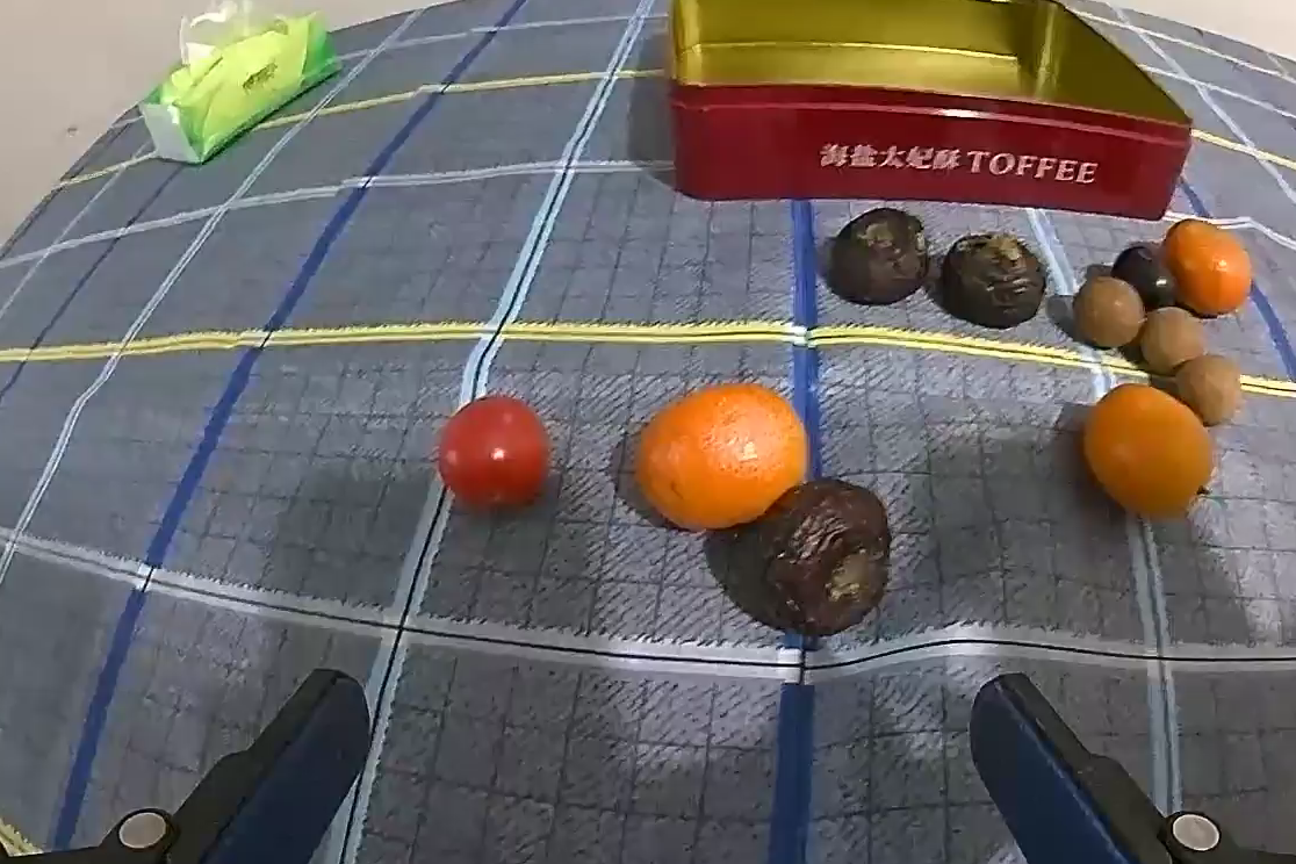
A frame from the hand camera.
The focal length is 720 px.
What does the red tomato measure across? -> 2.9 cm
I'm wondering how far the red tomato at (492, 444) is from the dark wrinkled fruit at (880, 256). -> 13.8 cm
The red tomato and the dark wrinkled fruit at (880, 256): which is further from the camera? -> the dark wrinkled fruit
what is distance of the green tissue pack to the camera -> 36.5 cm
